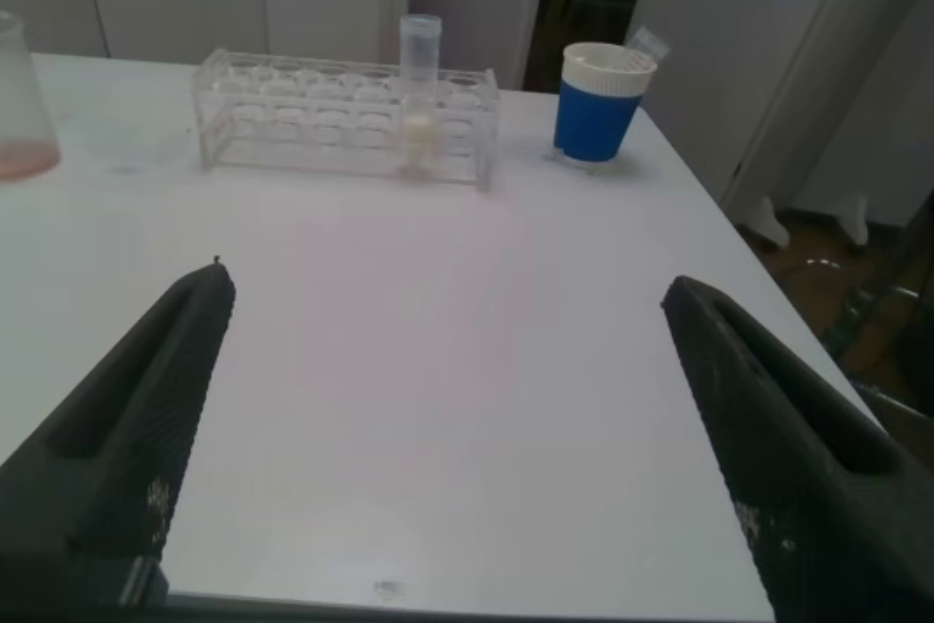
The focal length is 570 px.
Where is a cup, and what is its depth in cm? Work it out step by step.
Position in the image: (606, 70)
Edges: (598, 162), (612, 44)
Size in pixels = √((612 - 598)² + (162 - 44)²) = 119 px
Actual size ≈ 10.1 cm
Distance = focal length × actual size / size in pixels = 570 × 10.1 / 119 = 48.4 cm
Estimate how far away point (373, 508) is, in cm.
25.0
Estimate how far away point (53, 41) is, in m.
1.302
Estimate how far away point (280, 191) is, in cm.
44.9
